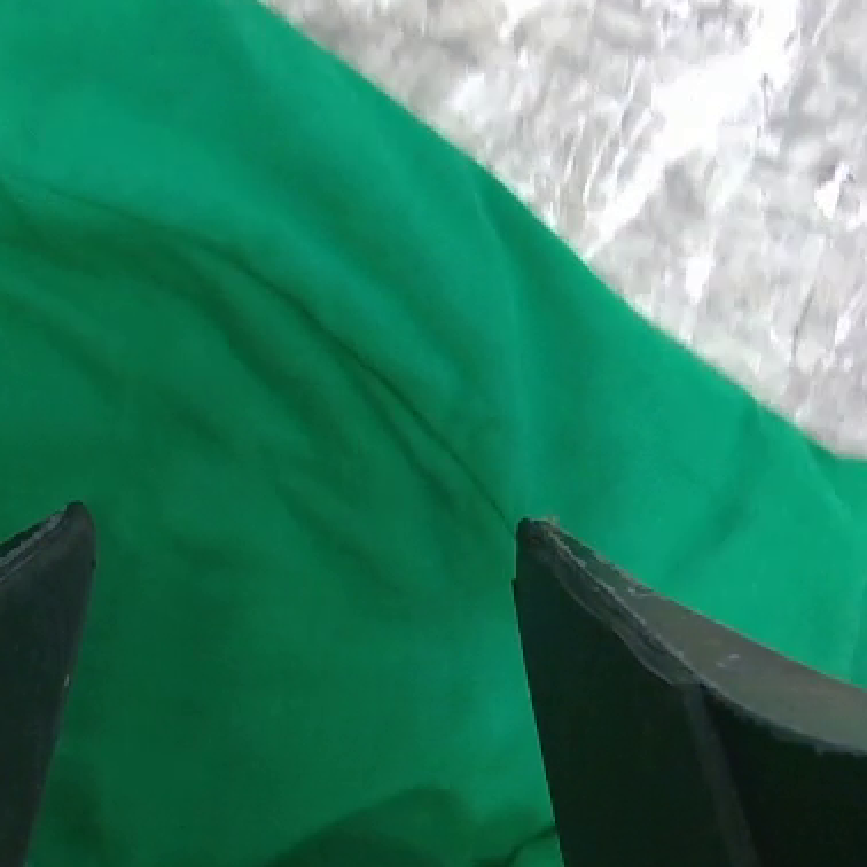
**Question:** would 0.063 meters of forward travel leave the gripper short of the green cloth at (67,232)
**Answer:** Nope.

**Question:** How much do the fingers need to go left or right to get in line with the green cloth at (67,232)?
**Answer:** 3.8 centimeters to the left.

